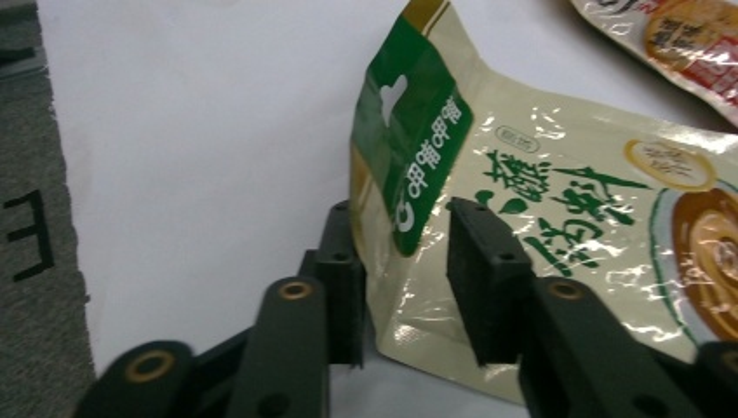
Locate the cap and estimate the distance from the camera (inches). no cap in view
Which of the surface at (119, 68) and the green-and-gold pouch at pixel (538, 209) is at the front, depth-wise? green-and-gold pouch at pixel (538, 209)
How far from the camera would you say the surface at (489, 131) is (inches)? A rough figure will do. 6
